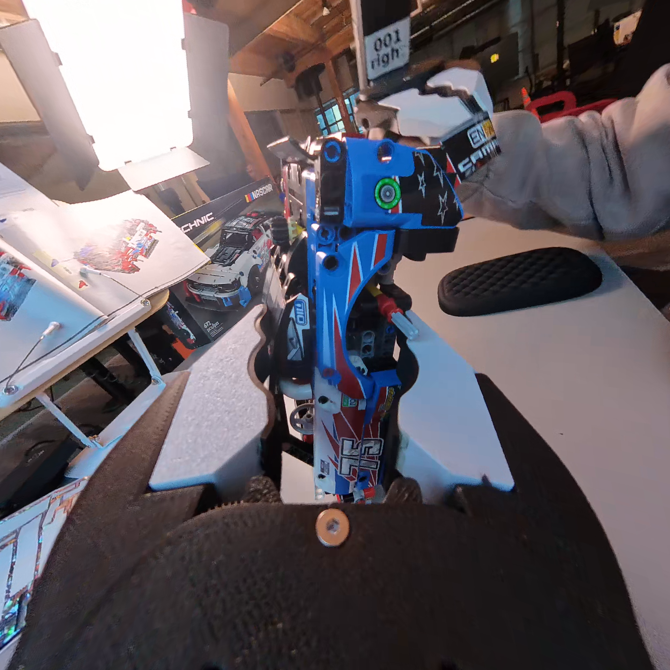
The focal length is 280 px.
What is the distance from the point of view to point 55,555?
0.162 ft

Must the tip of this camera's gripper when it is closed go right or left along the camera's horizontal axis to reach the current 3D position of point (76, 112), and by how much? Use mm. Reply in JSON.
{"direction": "left", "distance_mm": 417}

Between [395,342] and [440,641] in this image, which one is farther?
[395,342]

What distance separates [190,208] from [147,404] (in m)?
0.431

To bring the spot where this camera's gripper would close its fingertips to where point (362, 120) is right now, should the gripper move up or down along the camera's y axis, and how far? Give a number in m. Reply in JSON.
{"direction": "up", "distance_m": 0.158}

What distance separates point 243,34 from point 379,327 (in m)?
4.837

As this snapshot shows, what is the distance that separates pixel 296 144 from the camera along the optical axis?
0.326 ft

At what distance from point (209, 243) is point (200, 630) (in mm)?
702

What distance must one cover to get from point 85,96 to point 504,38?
6.557m

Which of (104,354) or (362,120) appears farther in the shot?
(104,354)

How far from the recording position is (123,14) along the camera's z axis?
40.8 centimetres

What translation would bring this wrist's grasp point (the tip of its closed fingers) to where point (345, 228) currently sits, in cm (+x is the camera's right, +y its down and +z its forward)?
(0.4, -2.1, -5.9)

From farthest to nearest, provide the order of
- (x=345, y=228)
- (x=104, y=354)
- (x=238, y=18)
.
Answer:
1. (x=238, y=18)
2. (x=104, y=354)
3. (x=345, y=228)

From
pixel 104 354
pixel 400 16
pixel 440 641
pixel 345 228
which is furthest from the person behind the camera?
pixel 104 354

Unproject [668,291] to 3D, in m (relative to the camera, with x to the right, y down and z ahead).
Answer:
(0.369, -0.048, 0.310)

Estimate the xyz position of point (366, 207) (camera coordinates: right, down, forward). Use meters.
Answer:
(0.010, -0.039, 0.086)

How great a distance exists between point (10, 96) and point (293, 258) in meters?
4.767

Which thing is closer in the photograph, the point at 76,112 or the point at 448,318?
the point at 448,318

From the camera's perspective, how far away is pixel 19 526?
0.336 meters

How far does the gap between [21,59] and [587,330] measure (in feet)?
2.420

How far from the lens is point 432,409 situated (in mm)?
79

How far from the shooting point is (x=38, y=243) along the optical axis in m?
0.403

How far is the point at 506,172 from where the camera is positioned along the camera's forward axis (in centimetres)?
31.7

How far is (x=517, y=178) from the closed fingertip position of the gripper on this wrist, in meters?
0.313

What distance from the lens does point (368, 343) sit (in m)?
0.116

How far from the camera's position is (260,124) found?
4706 millimetres

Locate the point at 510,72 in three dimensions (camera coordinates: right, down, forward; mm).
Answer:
(2774, -4149, 4448)
